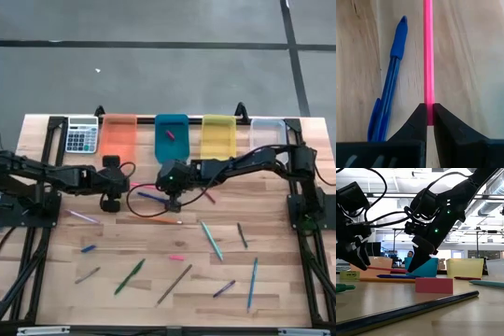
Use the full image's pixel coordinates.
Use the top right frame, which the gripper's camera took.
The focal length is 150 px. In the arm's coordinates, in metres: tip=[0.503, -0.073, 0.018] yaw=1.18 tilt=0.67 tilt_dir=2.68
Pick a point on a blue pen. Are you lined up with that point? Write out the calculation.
Blue pen: at (388, 101)
Where the gripper would land if lowered straight down: (427, 113)
Offset right in the picture ≈ -0.032 m
Offset up in the picture ≈ 0.009 m
Picture right, in the arm's axes = (cos(yaw), sin(yaw)) = (cos(1.18), sin(1.18)) = (0.381, 0.925)
Picture up, in the arm's axes = (-sin(yaw), cos(yaw)) = (-0.925, 0.381)
Move = offset right × picture right + offset up × picture up = -0.032 × (0.381, 0.925) + 0.009 × (-0.925, 0.381) = (-0.021, -0.026) m
Target = tip + move = (0.503, -0.073) + (-0.021, -0.026) = (0.482, -0.099) m
Length of the move = √((-0.021)² + (-0.026)²) = 0.033 m
Lined up (within 0.02 m)? 0.033 ≥ 0.02, so no
